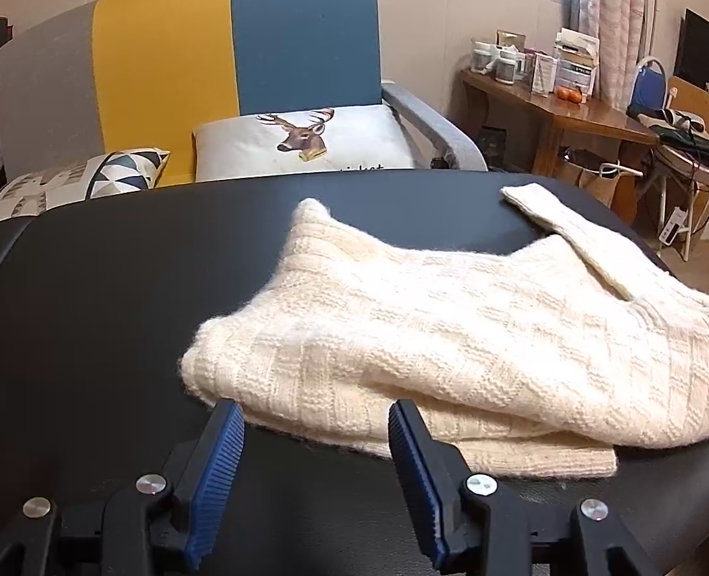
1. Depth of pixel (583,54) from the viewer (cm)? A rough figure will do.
I'd estimate 103 cm.
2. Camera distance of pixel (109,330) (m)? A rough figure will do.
Approximately 0.31 m.
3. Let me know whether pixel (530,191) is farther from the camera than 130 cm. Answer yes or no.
no
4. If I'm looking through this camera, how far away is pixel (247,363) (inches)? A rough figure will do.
Depth: 10 in.
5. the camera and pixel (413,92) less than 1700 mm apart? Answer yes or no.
yes
